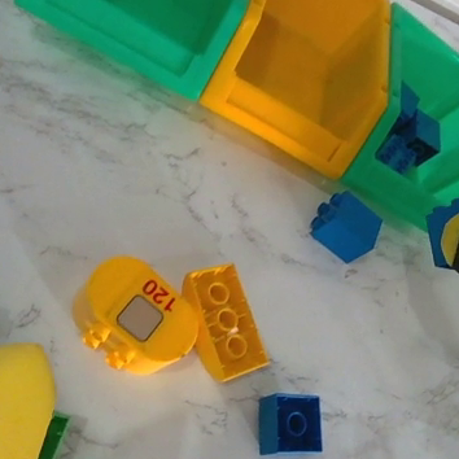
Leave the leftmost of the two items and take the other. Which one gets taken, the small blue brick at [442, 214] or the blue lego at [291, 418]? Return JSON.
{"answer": "the small blue brick"}
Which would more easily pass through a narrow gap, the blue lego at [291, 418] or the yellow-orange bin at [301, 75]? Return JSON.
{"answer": "the blue lego"}
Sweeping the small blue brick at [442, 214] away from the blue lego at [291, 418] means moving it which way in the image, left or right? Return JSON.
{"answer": "right"}
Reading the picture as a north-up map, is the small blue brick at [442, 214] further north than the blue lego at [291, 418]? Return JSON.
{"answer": "yes"}
